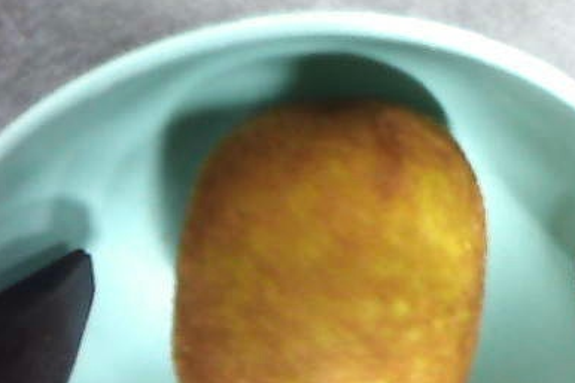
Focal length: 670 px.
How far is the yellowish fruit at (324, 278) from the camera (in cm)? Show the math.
Actual size ≈ 5.5 cm
Opposite edges: (176, 278), (484, 278)
Size in the image = 484 - 176 = 308 px
Distance = focal length × actual size / size in the image = 670 × 5.5 / 308 = 12.0 cm
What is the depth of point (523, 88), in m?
0.12
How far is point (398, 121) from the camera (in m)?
0.12
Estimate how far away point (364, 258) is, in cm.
11.1
